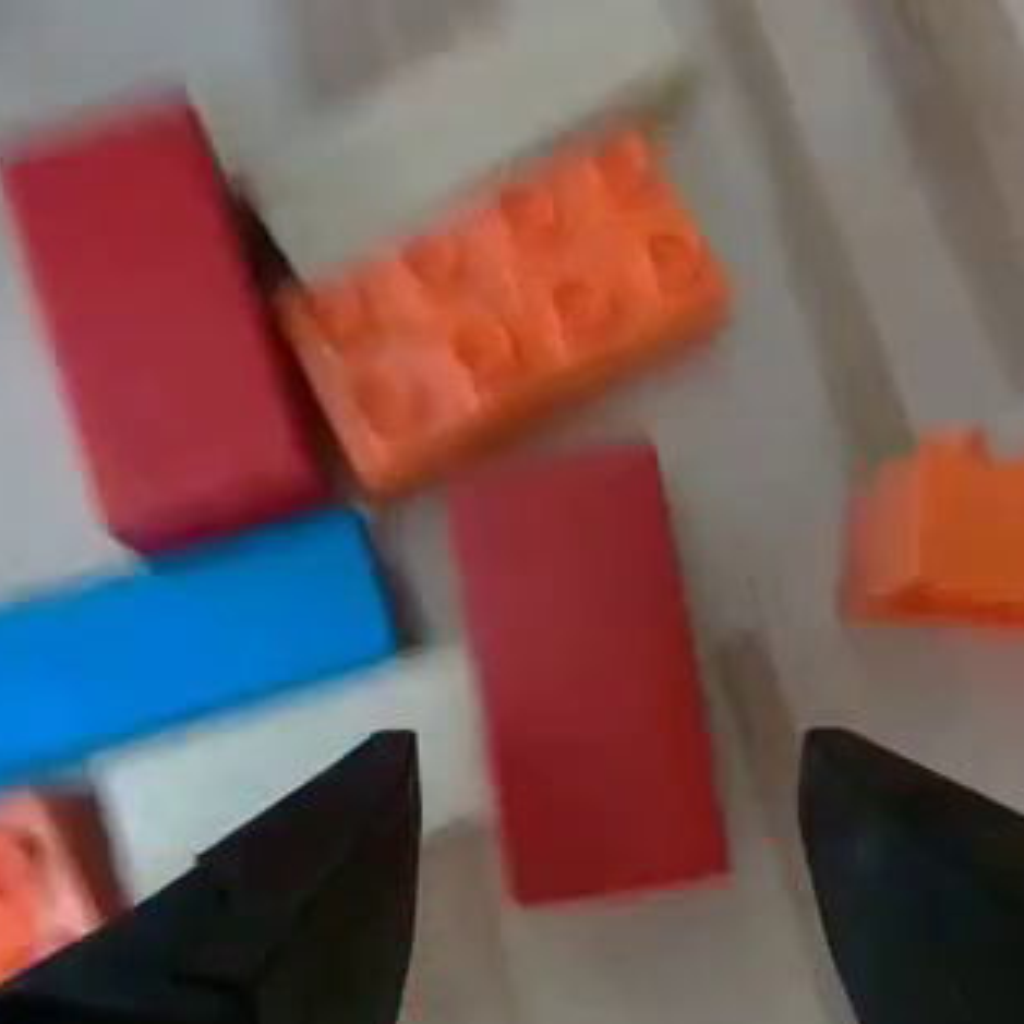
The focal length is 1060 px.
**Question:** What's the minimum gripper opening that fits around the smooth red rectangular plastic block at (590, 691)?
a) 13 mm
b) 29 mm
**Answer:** b

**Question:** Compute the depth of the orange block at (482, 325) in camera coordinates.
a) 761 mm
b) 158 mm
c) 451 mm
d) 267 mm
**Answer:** b

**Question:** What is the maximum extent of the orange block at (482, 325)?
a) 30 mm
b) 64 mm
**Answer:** b

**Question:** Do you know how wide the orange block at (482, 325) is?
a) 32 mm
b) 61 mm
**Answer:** a

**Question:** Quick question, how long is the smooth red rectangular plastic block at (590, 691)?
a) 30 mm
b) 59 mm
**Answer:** b

